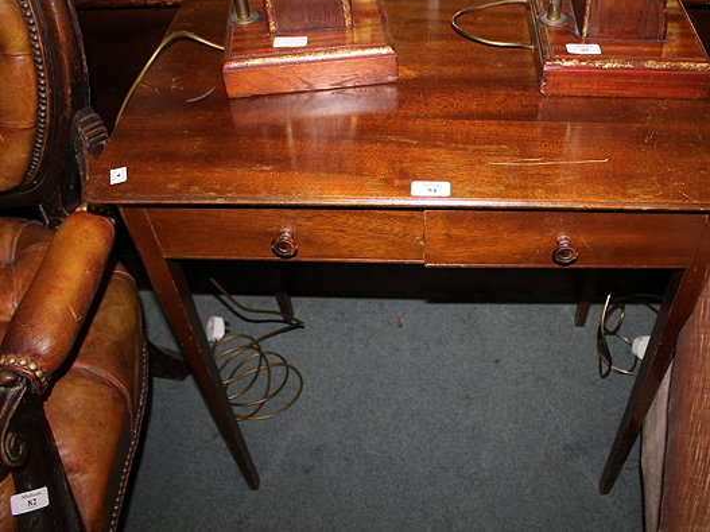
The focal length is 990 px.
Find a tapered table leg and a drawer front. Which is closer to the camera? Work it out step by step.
Tapered table leg: pixel (189, 334), depth ~ 130.3 cm
Drawer front: pixel (561, 240), depth ~ 116.0 cm
Comparison: 116.0 < 130.3
Closer to the camera: drawer front
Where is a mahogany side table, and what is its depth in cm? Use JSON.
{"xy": [419, 174], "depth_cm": 112.9}
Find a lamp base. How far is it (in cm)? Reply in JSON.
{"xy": [619, 58], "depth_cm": 121.4}
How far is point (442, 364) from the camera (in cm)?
179.6
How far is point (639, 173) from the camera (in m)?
1.13
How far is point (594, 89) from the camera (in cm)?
123.4
